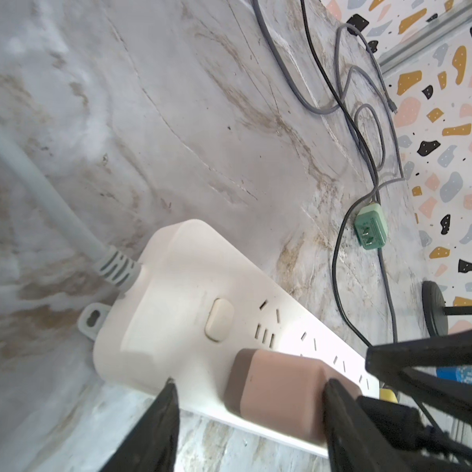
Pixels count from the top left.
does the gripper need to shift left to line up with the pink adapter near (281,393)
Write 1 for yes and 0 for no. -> 0
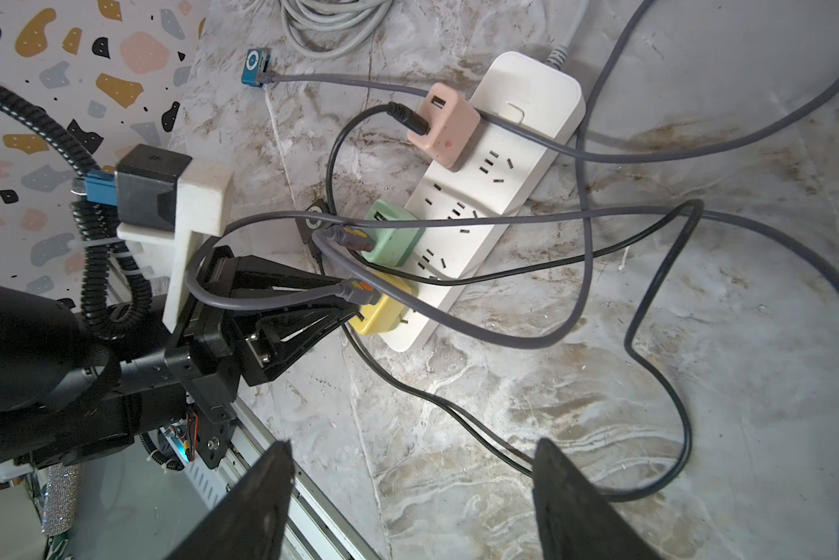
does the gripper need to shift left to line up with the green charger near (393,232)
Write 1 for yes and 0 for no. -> 1
